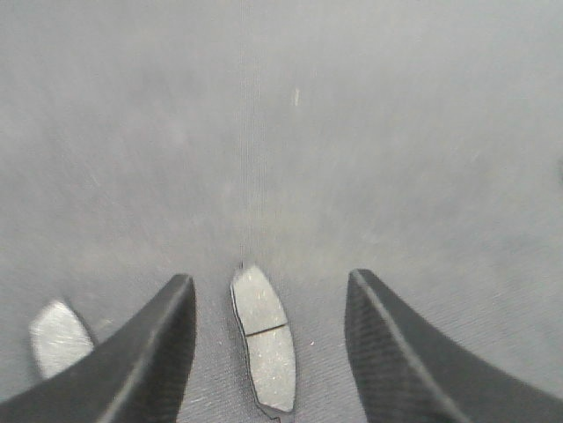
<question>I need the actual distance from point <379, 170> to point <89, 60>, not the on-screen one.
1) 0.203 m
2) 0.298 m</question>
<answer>2</answer>
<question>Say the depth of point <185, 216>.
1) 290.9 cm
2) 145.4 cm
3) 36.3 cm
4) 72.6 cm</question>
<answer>3</answer>
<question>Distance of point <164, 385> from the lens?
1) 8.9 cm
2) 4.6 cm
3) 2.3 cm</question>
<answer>1</answer>
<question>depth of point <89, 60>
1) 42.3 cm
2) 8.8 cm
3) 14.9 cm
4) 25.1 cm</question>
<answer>1</answer>
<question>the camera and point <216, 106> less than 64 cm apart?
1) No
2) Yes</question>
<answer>2</answer>
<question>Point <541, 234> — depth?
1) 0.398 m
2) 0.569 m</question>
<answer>1</answer>
